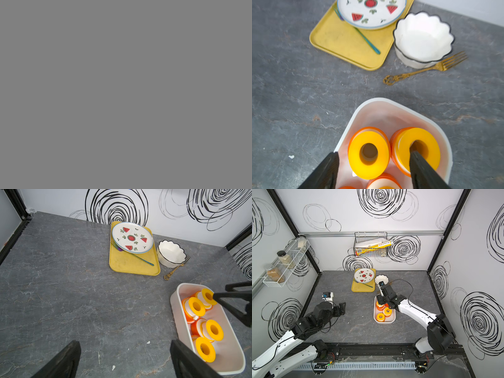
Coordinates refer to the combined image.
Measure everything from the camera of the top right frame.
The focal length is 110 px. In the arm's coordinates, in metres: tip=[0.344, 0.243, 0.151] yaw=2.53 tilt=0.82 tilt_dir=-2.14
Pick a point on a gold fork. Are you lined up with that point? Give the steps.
Gold fork: pixel (425, 70)
Where the gripper would land, going straight down: (376, 148)
Gap right in the image ≈ 0.120 m
Gap up in the image ≈ 0.163 m
Image right, in the arm's axes = (cos(yaw), sin(yaw)) = (cos(2.53), sin(2.53)) = (-0.819, 0.574)
Image up, in the arm's axes = (-sin(yaw), cos(yaw)) = (-0.574, -0.819)
Move = gap right × image right + gap up × image up = 0.120 × (-0.819, 0.574) + 0.163 × (-0.574, -0.819) = (-0.192, -0.065) m
Target = tip + move = (0.344, 0.243) + (-0.192, -0.065) = (0.152, 0.178) m
Length of the move = √((-0.192)² + (-0.065)²) = 0.203 m
Lined up (within 0.02 m)? 0.203 ≥ 0.02, so no
